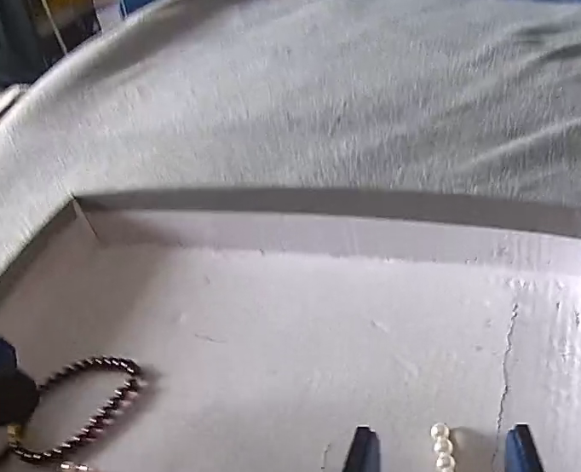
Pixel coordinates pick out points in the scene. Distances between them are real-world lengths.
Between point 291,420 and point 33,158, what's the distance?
0.428m or so.

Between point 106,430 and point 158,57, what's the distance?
0.528m or so.

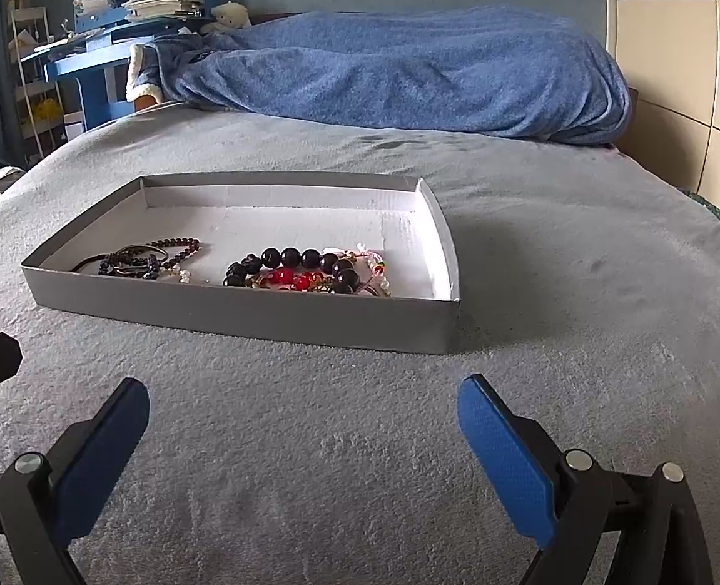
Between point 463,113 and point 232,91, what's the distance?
0.595m or so.

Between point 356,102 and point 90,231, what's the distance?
0.757m or so.

